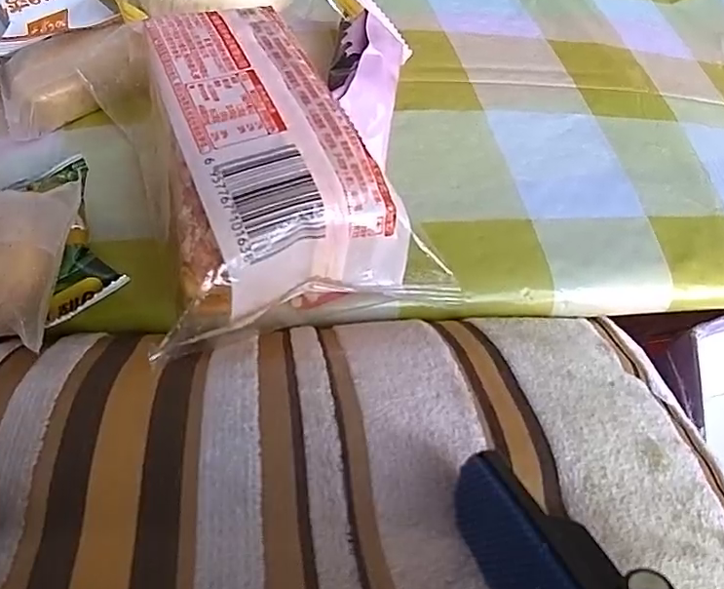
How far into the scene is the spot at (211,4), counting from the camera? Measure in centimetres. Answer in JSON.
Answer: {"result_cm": 19.9}
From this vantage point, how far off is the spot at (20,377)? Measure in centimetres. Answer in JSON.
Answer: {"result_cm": 12.4}
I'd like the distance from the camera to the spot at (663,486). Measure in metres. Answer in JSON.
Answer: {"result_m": 0.127}
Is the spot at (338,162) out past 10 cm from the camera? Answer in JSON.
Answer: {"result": true}
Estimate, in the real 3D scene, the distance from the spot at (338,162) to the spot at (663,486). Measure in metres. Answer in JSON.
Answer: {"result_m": 0.116}
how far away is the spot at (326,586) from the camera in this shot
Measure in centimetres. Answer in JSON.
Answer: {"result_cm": 9.3}
